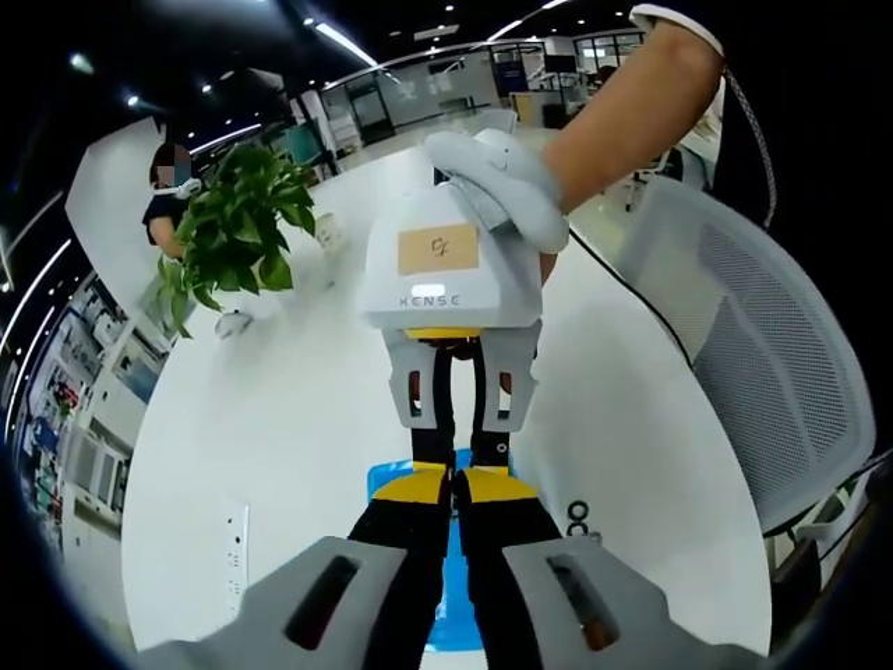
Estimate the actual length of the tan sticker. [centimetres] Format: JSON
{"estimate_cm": 2.5}
